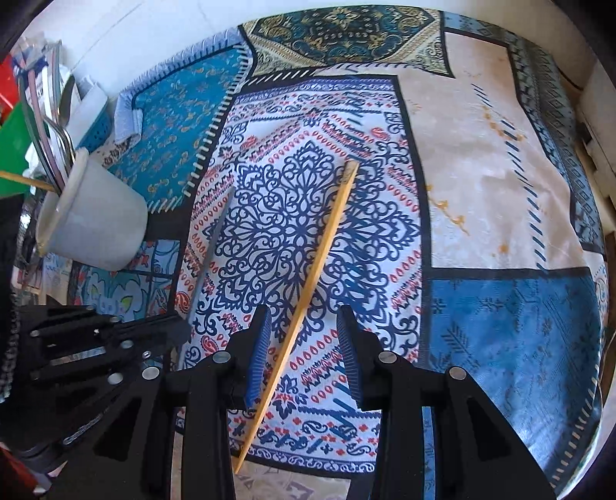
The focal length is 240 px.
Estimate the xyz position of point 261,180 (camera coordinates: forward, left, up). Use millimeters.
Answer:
(172, 30, 56)

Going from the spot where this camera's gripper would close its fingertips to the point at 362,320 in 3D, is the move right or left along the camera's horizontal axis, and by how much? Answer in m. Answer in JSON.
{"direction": "right", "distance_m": 0.033}

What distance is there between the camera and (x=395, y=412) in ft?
0.168

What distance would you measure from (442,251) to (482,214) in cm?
4.5

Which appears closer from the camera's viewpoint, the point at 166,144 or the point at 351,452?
the point at 351,452

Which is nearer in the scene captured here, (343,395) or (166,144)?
(343,395)

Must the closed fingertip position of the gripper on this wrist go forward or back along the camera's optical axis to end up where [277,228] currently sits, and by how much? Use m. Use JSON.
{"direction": "forward", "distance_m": 0.027}

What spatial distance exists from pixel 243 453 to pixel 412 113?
0.289 meters

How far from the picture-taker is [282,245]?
0.499ft

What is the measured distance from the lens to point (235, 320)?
14.5cm

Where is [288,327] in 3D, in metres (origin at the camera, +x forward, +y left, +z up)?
(0.137, 0.008, -0.044)

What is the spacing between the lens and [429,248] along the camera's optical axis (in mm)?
129

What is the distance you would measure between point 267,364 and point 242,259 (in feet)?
0.231

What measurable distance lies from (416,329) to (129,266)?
23.8 cm

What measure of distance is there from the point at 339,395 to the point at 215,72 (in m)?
0.391

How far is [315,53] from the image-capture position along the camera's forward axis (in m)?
0.215

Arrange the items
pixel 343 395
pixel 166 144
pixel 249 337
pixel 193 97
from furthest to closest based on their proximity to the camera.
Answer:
1. pixel 193 97
2. pixel 166 144
3. pixel 343 395
4. pixel 249 337

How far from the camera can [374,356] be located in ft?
0.256

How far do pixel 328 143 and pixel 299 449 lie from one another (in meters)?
0.218

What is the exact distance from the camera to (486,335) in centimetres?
10.7

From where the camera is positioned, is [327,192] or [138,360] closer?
[138,360]

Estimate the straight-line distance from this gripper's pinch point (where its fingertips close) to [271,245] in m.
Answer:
0.053

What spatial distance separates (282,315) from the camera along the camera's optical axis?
0.140 meters

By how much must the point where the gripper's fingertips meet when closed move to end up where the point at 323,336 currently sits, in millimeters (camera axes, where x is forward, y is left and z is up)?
(2, -12, -11)

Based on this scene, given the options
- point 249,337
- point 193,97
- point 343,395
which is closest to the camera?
point 249,337

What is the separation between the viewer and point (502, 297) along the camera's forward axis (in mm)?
110

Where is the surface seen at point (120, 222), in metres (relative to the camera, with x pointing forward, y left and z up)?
(0.157, 0.152, 0.027)
